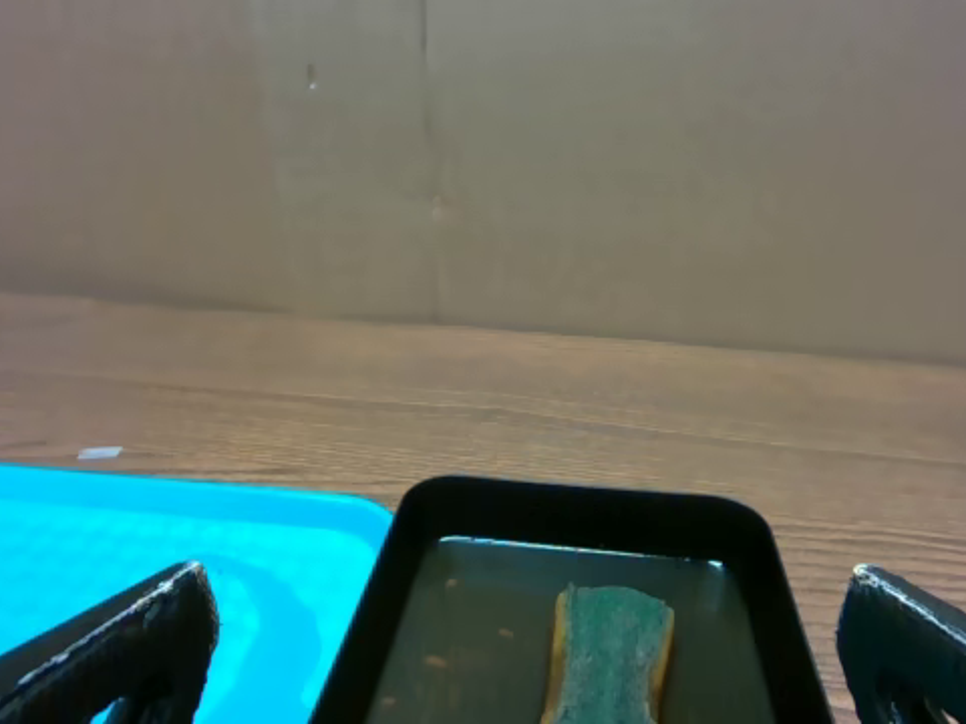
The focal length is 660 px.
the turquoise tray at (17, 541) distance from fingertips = 15.3 in
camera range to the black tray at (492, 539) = 14.3 in
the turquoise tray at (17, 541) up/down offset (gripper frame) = Down by 6.6 in
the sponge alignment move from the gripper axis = Right by 1.4 in, then down by 5.7 in
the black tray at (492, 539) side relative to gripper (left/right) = Left
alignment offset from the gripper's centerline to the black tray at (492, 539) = Left by 0.7 in, then down by 6.7 in
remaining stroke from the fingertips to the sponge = 5.0 in
